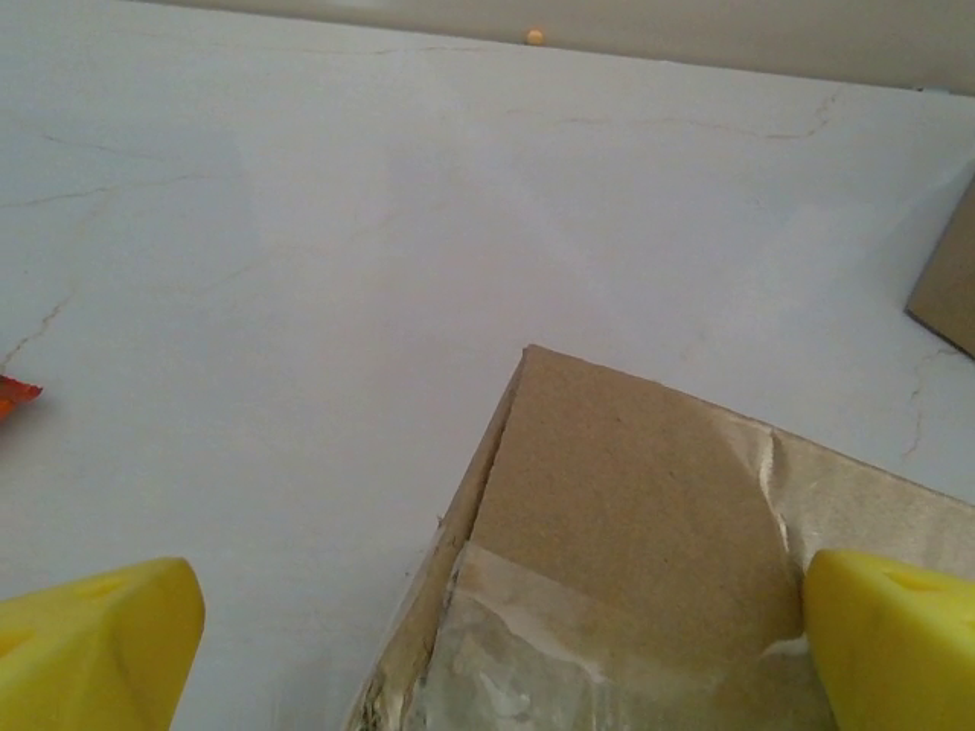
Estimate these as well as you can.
Would the test x > width / 2 evaluate to true for the cardboard at <942, 300>? yes
Would the box at <634, 524> be on the left or right hand side of a person facing the camera head-on? left
If the photo were rotated a quarter turn clockwise, would the box at <634, 524> end up nearer the bottom or top? bottom
If the camera pans right, will the cardboard at <942, 300> drift toward the middle of the frame? yes
